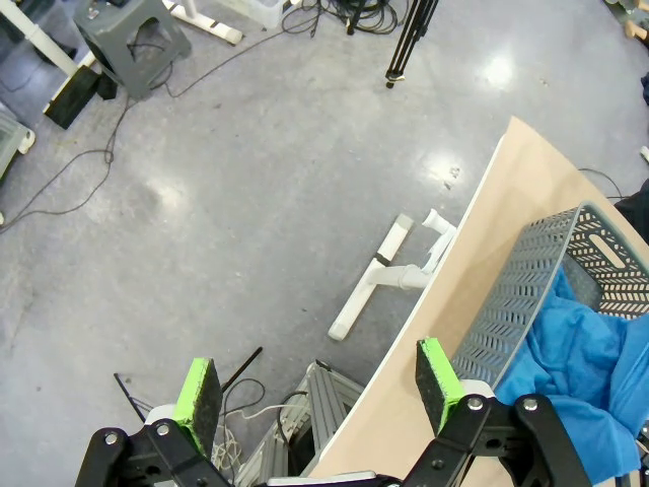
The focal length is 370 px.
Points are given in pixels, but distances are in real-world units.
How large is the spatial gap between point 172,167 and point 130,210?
0.233m

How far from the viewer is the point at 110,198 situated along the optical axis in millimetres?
1261

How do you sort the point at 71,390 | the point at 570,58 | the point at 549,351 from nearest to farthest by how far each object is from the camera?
1. the point at 549,351
2. the point at 71,390
3. the point at 570,58

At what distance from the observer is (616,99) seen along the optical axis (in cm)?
149.8

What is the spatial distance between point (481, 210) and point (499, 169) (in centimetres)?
6.9

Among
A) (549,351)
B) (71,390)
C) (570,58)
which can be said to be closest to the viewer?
(549,351)

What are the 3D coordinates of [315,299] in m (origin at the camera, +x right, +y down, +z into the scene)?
(-0.028, 0.185, 1.304)

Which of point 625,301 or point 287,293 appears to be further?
point 287,293

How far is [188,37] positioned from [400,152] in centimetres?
102.9

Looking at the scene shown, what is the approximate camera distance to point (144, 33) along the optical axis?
1296mm

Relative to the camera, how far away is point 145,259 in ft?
4.142

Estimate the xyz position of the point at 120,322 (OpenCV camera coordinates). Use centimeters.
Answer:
(-78.2, 28.4, 124.2)

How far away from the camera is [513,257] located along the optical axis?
1.458 ft

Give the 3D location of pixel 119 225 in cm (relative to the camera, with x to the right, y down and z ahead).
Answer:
(-78.6, -8.6, 125.9)

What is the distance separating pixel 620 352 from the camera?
1.063 feet

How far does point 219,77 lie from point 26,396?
1664mm

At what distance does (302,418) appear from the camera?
3.793 ft

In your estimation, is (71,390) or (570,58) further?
(570,58)

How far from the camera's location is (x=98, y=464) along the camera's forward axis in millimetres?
70

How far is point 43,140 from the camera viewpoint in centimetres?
124.5

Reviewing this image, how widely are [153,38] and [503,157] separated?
1.522m

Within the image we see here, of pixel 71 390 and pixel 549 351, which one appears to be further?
pixel 71 390

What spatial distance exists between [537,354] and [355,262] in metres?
0.939
